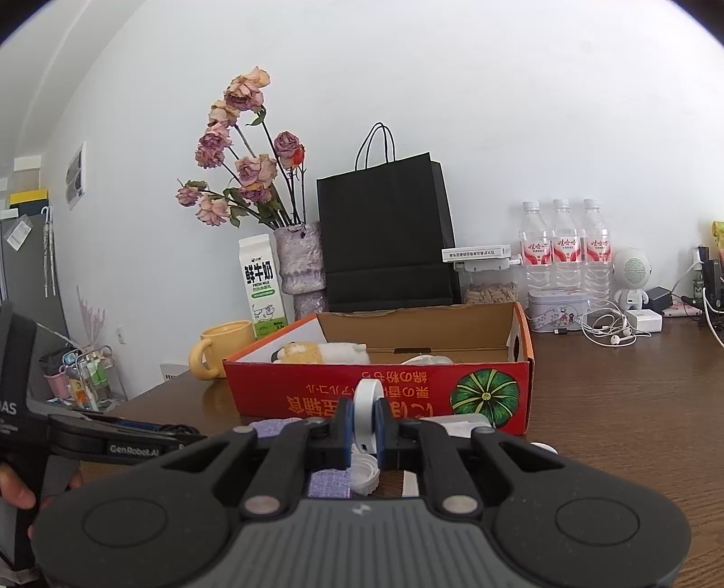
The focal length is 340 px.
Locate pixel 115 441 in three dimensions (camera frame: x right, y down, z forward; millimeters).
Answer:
(-137, 63, 141)

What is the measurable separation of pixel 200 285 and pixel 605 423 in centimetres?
110.1

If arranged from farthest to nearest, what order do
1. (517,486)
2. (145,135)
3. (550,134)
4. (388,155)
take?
(145,135)
(388,155)
(550,134)
(517,486)

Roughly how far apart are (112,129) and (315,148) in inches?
50.62

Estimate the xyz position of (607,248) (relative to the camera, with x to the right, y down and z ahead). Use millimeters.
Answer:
(451, -143, 487)

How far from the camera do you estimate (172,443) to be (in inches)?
6.90

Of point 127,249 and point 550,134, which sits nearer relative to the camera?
point 550,134

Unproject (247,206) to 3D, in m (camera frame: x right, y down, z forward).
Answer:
(-0.268, -0.279, 0.717)

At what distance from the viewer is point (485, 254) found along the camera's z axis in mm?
474

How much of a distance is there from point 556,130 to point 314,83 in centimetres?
57.7

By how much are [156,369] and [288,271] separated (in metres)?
1.011

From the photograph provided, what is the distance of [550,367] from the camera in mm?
374

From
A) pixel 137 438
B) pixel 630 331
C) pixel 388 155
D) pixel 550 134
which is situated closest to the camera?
pixel 137 438

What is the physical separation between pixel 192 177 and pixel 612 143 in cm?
114.9

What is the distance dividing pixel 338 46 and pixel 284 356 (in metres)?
0.758

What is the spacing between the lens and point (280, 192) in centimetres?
73.9

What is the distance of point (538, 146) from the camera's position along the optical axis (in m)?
0.530

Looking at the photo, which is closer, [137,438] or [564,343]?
[137,438]

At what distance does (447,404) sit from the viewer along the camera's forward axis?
274 millimetres

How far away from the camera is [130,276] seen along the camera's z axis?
3.981ft

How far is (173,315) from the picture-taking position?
1123 mm

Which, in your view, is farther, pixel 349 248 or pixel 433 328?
pixel 349 248

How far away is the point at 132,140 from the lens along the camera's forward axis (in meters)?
1.020
